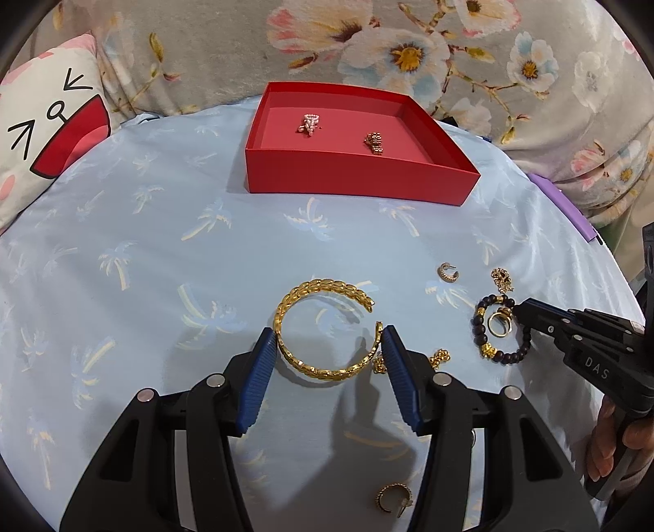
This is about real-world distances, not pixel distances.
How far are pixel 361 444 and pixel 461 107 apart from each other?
0.630 metres

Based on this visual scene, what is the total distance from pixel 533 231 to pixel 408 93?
1.200ft

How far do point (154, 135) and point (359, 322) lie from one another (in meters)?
0.386

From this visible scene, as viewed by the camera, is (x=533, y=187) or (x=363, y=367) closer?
(x=363, y=367)

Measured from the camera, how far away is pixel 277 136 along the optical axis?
0.295m

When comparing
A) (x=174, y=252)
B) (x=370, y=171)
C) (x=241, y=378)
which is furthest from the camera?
(x=370, y=171)

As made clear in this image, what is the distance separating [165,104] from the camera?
1.174ft

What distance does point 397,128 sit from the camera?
1.175ft

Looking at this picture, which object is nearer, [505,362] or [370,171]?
[505,362]

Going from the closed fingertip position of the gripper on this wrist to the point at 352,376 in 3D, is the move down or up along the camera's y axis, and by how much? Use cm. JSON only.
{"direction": "down", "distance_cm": 2.4}

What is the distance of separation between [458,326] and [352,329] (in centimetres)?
7.7

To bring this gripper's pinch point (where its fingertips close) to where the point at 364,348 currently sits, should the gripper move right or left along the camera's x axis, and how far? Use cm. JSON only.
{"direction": "right", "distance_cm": 2.2}

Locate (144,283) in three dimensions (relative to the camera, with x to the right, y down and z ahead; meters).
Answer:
(-0.126, 0.013, 0.140)

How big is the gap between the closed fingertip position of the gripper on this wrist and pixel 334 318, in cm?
1.8

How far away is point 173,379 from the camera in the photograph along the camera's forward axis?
0.105 m

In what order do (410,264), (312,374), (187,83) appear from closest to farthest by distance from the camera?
1. (312,374)
2. (410,264)
3. (187,83)

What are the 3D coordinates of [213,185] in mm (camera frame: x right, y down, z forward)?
(-115, -81, 226)

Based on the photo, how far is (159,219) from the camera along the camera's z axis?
18.5 cm

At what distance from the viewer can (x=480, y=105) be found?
411 millimetres

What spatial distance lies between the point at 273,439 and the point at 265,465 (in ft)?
0.048

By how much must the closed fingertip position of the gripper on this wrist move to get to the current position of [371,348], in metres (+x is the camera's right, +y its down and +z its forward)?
(0.026, 0.013, 0.007)

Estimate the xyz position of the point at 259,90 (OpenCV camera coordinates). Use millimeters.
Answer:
(-133, -343, 393)

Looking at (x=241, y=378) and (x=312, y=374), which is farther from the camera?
(x=312, y=374)

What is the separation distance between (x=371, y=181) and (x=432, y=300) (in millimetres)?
125

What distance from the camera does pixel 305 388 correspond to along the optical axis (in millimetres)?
116

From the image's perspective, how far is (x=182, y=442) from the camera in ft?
0.276

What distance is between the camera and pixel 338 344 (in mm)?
136
